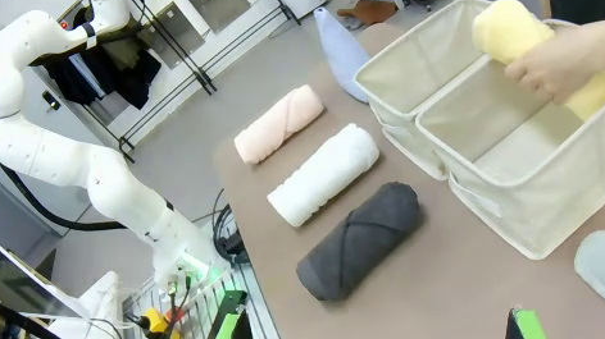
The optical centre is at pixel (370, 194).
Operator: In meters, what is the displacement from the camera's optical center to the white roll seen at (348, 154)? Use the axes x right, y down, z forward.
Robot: [-0.037, -0.073, 0.799]
